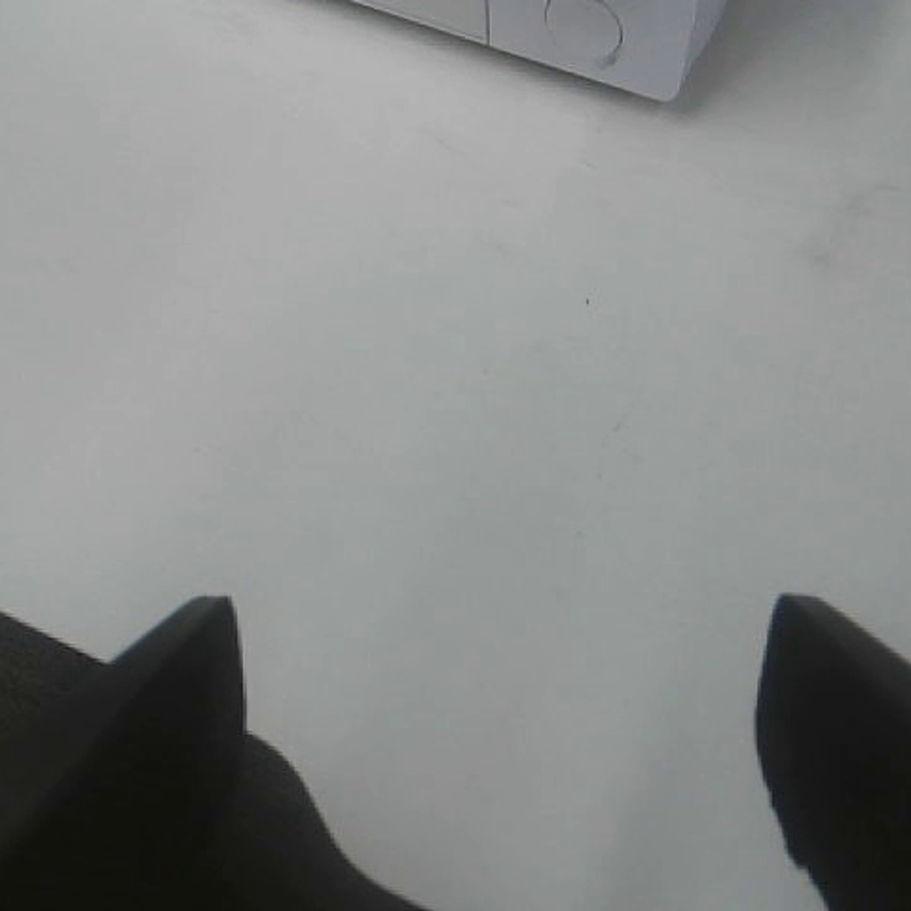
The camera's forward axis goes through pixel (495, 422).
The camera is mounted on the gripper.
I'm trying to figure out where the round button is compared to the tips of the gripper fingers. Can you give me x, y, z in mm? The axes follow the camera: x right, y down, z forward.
(43, -200, 299)
